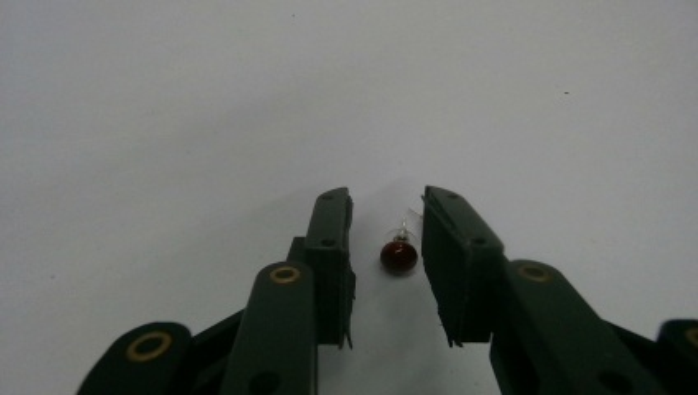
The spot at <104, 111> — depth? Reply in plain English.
The depth is 0.137 meters.
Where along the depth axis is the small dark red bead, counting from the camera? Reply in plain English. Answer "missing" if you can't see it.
The camera is 0.105 meters from the small dark red bead.
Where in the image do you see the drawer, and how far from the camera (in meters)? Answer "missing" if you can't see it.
missing
